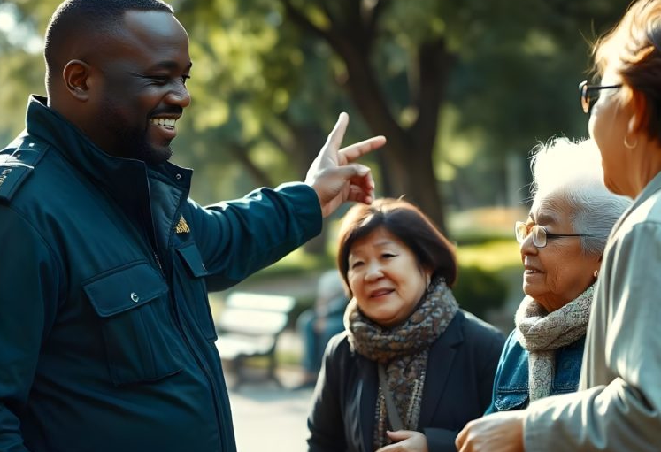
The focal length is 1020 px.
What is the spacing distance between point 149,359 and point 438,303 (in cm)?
136

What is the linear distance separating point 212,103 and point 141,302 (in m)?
19.5

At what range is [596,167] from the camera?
3145mm

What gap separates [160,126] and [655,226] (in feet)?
4.86

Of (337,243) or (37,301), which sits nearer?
(37,301)

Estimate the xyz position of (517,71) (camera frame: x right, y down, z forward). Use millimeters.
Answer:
(4754, -3943, 25765)

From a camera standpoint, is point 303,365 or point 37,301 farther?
point 303,365

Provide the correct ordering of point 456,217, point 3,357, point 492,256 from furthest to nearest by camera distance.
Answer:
point 456,217
point 492,256
point 3,357

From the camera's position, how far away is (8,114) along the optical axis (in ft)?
77.4

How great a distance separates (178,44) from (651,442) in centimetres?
172

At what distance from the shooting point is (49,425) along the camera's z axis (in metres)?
2.63

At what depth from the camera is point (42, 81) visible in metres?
19.9

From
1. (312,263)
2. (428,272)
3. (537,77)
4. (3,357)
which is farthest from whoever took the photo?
(312,263)

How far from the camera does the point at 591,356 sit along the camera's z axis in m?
2.21

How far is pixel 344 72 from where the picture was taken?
61.6 ft

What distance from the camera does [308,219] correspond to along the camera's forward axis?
3708 mm

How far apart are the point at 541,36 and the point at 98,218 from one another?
60.0 ft

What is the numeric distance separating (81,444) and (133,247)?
1.75 feet

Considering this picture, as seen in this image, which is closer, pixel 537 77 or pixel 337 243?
pixel 337 243

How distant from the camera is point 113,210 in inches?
111

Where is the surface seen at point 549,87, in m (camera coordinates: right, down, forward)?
(5.74, -3.63, 26.42)

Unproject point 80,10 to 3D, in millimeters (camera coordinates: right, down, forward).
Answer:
(-700, -604, 2872)

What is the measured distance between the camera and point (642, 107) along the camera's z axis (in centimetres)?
219
